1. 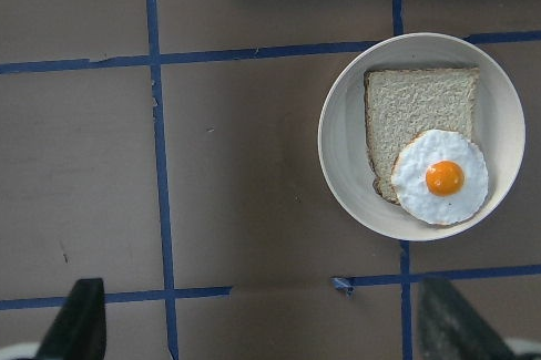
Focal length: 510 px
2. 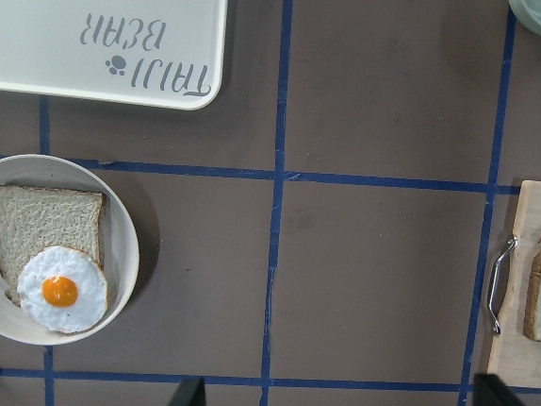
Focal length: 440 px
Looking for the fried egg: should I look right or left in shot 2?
left
